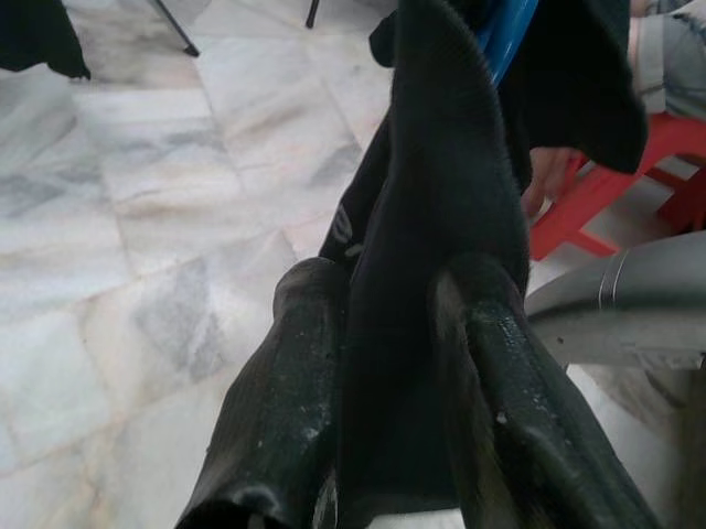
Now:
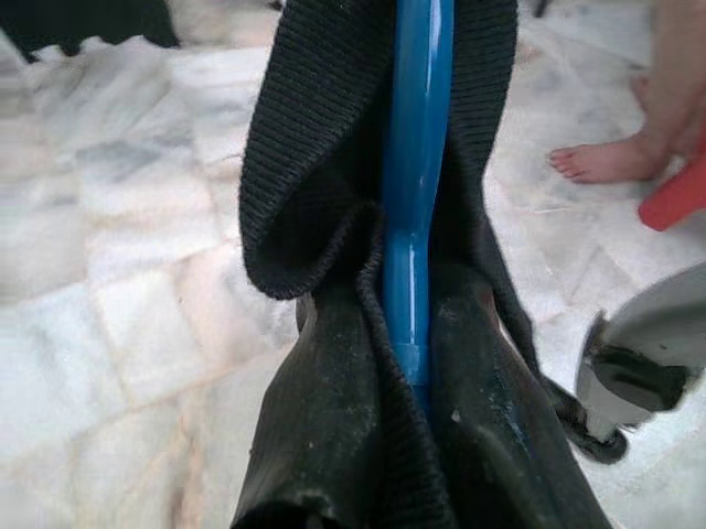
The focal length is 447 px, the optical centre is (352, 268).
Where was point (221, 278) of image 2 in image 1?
[131, 317]
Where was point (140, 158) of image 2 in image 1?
[41, 193]
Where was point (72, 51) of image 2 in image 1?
out of view
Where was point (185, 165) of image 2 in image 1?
[93, 202]
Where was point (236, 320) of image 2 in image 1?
[147, 358]
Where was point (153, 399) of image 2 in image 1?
[51, 449]
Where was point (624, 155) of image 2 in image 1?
hidden
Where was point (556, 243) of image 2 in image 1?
hidden
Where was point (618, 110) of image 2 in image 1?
hidden
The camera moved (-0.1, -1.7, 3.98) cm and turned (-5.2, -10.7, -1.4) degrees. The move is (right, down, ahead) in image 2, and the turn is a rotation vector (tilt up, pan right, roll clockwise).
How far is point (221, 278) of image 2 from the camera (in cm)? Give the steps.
In image 1: (131, 317)
Lens distortion: small
Corrected for the turn = (131, 317) rotated by (5.2, 10.7, 1.4) degrees = (227, 270)
Disparity in y = 270 - 278 = -8 px, too small to triangulate
Estimated depth ≈ 85.4 cm
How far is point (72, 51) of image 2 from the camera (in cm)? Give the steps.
In image 1: out of view, so can't triangulate
Estimated depth ≈ 92.7 cm
